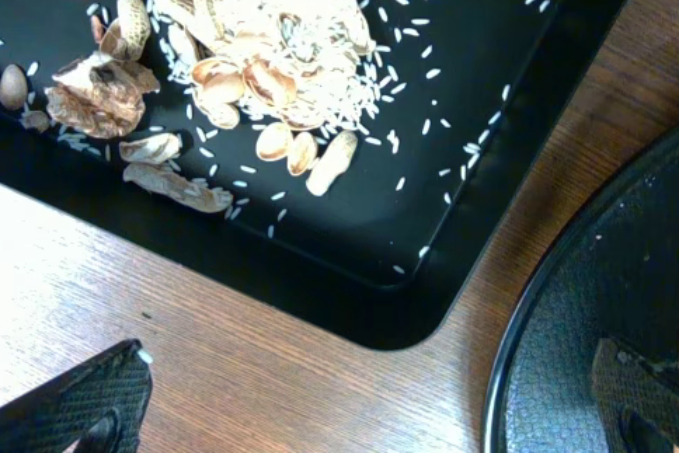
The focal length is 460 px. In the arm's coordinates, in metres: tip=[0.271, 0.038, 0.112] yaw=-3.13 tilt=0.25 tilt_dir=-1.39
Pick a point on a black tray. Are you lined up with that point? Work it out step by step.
Black tray: pixel (319, 271)
Where the gripper would land: (383, 221)
Gap right in the picture ~ -0.029 m
Gap up in the picture ~ -0.025 m
Picture right, in the arm's axes = (cos(yaw), sin(yaw)) = (cos(-3.13), sin(-3.13)) = (-1.000, -0.012)
Picture up, in the arm's axes = (-sin(yaw), cos(yaw)) = (0.012, -1.000)
Move = gap right * picture right + gap up * picture up = -0.029 * (-1.000, -0.012) + (-0.025) * (0.012, -1.000) = (0.029, 0.025) m
Goal = tip + move = (0.271, 0.038) + (0.029, 0.025) = (0.300, 0.063) m
Distance to move = sqrt(0.029**2 + 0.025**2) = 0.038 m
Lined up (within 0.02 m)? 0.038 >= 0.02, so no
